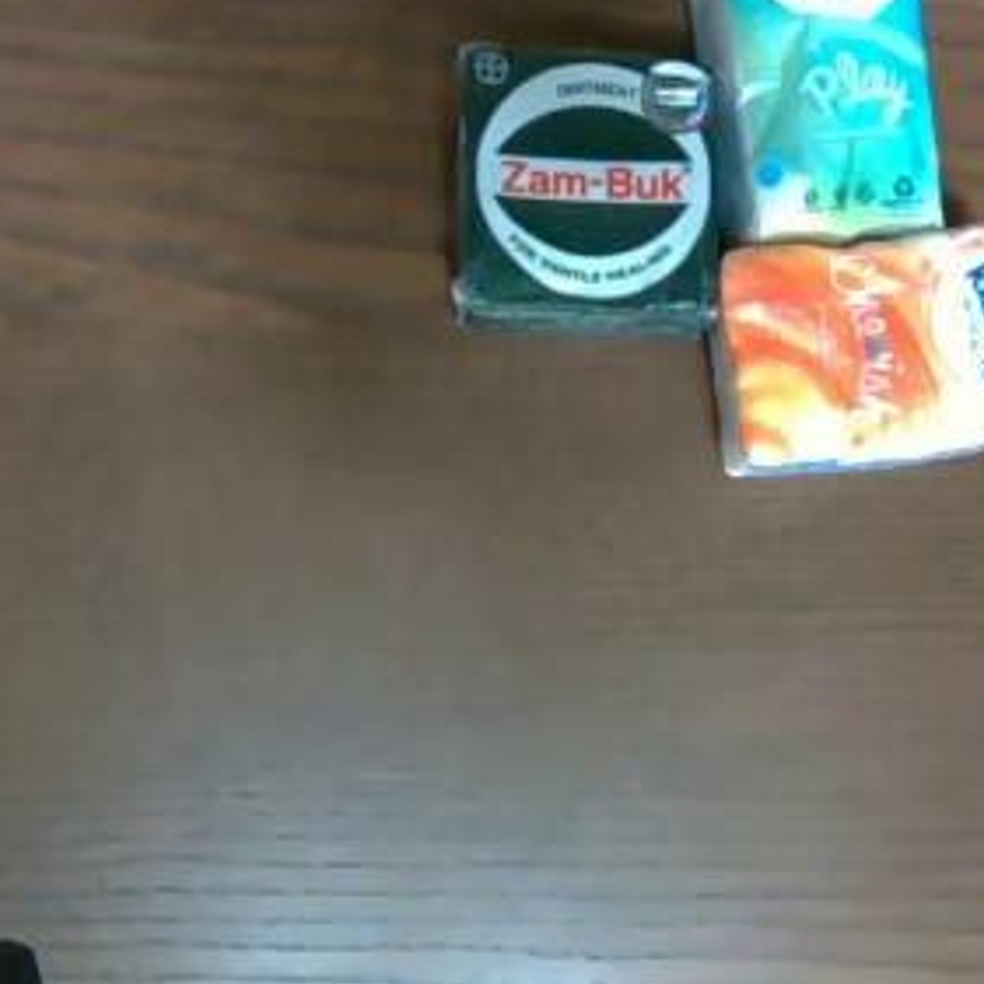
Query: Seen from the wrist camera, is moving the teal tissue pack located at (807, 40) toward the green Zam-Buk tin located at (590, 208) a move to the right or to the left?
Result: Left.
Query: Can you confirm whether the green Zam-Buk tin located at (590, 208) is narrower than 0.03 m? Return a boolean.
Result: False
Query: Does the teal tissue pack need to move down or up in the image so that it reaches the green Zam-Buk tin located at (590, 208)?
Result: Down.
